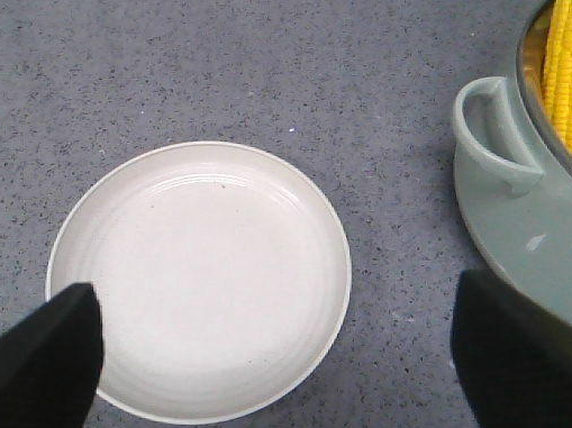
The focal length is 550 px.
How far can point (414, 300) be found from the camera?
1.276 ft

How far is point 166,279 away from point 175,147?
0.323 ft

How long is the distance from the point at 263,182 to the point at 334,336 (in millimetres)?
126

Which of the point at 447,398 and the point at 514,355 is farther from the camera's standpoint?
the point at 447,398

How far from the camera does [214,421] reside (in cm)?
31.7

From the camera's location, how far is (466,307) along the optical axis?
116 mm

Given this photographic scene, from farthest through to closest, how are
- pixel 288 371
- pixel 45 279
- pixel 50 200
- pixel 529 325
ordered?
pixel 50 200
pixel 45 279
pixel 288 371
pixel 529 325

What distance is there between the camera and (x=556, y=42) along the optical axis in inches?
12.96

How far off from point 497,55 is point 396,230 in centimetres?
22.0

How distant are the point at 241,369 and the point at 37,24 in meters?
0.37

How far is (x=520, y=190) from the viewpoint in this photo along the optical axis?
1.030 feet

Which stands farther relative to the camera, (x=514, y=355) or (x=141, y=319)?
(x=141, y=319)

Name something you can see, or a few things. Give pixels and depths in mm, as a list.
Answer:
- bare white plate [199, 266]: 383 mm
- pot [541, 233]: 319 mm

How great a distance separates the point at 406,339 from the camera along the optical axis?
375 mm

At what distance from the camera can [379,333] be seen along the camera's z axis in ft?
1.23

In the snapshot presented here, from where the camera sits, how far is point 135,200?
0.40 meters

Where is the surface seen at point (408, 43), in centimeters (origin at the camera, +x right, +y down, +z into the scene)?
(11.5, -16.1, 51.9)

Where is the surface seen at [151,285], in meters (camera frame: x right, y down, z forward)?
(-0.089, 0.047, 0.374)
